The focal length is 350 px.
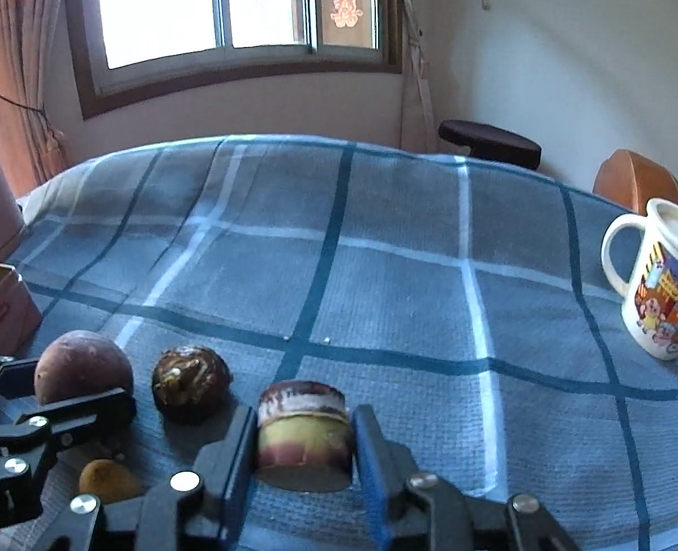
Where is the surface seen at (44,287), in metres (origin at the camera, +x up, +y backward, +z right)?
(0.000, -0.224, -0.257)

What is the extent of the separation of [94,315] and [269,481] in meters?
0.19

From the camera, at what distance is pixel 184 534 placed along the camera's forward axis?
0.05 metres

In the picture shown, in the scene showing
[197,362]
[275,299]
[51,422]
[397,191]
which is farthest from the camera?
[397,191]

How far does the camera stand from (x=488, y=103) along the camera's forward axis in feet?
6.61

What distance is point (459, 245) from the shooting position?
262 mm

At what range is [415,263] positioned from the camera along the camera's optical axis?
0.25 meters

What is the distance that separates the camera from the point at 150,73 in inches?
38.26

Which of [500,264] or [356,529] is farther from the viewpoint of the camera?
[500,264]

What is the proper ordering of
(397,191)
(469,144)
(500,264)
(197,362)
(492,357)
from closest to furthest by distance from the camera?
1. (197,362)
2. (492,357)
3. (500,264)
4. (397,191)
5. (469,144)

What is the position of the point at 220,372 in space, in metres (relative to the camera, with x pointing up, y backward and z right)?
(-0.043, -0.146, -0.054)

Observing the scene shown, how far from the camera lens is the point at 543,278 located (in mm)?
243

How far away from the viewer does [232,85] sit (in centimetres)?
120.9

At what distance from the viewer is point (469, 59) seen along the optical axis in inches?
75.62

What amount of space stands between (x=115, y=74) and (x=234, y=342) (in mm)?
1225

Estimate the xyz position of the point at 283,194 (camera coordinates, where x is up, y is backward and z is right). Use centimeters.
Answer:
(7.0, -28.9, -4.6)

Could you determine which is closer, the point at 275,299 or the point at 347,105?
the point at 275,299

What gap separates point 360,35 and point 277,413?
228.1cm

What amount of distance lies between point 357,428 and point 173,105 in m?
1.32

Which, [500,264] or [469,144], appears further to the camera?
[469,144]

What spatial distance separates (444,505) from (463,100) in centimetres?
258.1

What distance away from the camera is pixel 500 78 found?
1.87 m

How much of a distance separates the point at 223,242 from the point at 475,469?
22.7 cm
